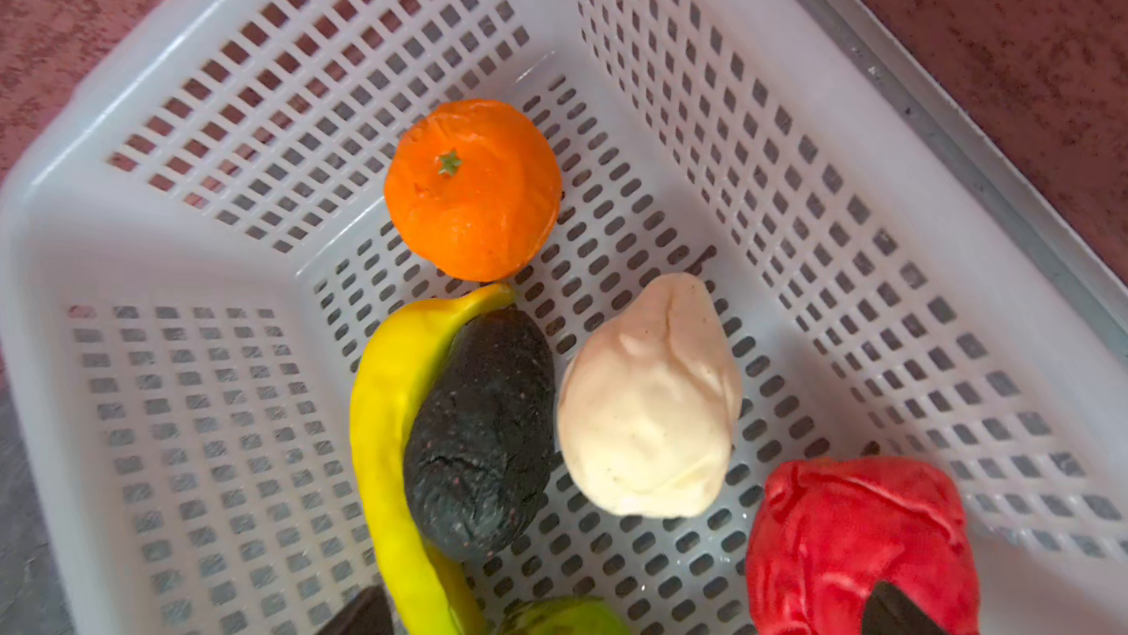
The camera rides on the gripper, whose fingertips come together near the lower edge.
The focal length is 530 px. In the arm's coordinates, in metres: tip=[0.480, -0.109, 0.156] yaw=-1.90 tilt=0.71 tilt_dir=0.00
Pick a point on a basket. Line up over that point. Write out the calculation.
Basket: pixel (199, 261)
Going straight down, the gripper lands at: (700, 512)
Offset right in the picture: about -0.219 m
Offset up in the picture: about 0.103 m
Picture right, in the arm's axes = (cos(yaw), sin(yaw)) = (cos(-1.90), sin(-1.90)) = (-0.323, -0.946)
Picture up, in the arm's axes = (-sin(yaw), cos(yaw)) = (0.946, -0.323)
Move = offset right * picture right + offset up * picture up = -0.219 * (-0.323, -0.946) + 0.103 * (0.946, -0.323) = (0.168, 0.174) m
Target = tip + move = (0.480, -0.109) + (0.168, 0.174) = (0.648, 0.065) m
Distance to move = sqrt(0.168^2 + 0.174^2) = 0.242 m
Lined up already (within 0.02 m)? 0.242 >= 0.02, so no
